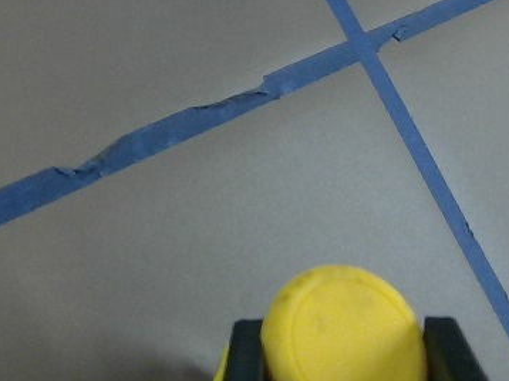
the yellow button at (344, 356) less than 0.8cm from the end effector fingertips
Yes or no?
No
